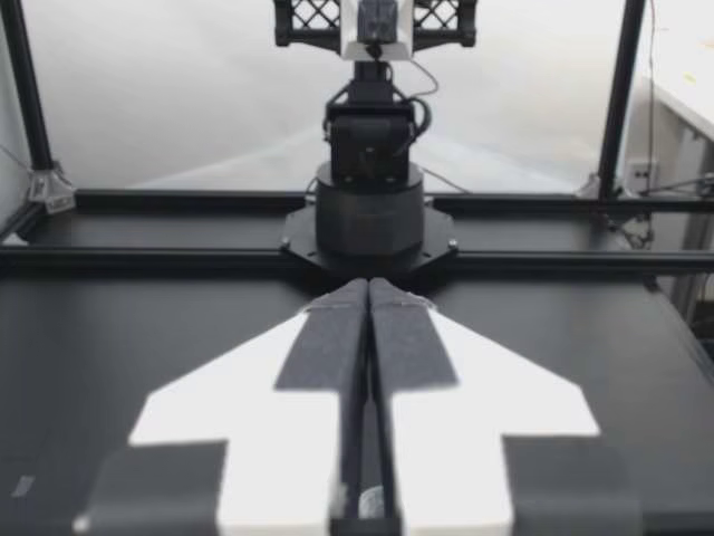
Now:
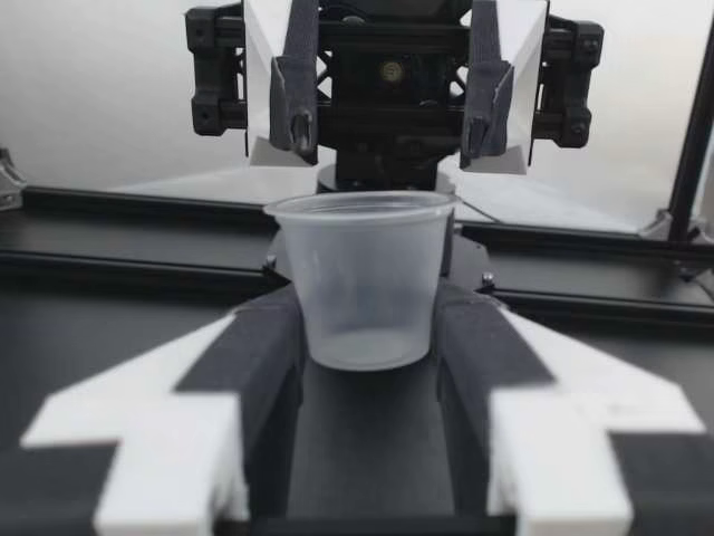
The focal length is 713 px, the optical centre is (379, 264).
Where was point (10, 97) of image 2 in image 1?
[52, 115]
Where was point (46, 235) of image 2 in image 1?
[102, 231]
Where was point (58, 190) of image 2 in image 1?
[102, 191]
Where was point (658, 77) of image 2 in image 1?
[588, 63]
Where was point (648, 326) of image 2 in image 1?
[578, 271]
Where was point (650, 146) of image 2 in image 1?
[585, 120]
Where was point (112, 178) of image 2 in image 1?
[141, 175]
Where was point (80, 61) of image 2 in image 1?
[109, 81]
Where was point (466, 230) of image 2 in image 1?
[438, 202]
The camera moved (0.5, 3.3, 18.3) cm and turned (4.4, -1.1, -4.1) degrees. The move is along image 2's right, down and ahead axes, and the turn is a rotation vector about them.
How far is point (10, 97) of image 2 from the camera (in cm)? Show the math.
Same point in image 1: (52, 115)
Lens distortion: small
Without the rotation = (52, 115) rotated by (-4.4, 1.1, 4.1) degrees = (82, 150)
Shift in x = 82 - 10 = 72 px
Pixels from centre = 82 - 379 = -297 px
Depth = (focal length * move right - pixels from centre * move ahead) / shift = (713 * 0.5 - (-297) * 18.3) / 72 = (356.5 - (-5435.1)) / 72 = 5791.6 / 72 = 80.4 cm
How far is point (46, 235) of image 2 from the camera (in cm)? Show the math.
Same point in image 1: (102, 231)
Lens distortion: small
Without the rotation = (102, 231) rotated by (-4.4, 1.1, 4.1) degrees = (119, 267)
Shift in x = 119 - 46 = 73 px
Pixels from centre = 119 - 379 = -260 px
Depth = (focal length * move right - pixels from centre * move ahead) / shift = (713 * 0.5 - (-260) * 18.3) / 73 = (356.5 - (-4758)) / 73 = 5114.5 / 73 = 70.1 cm
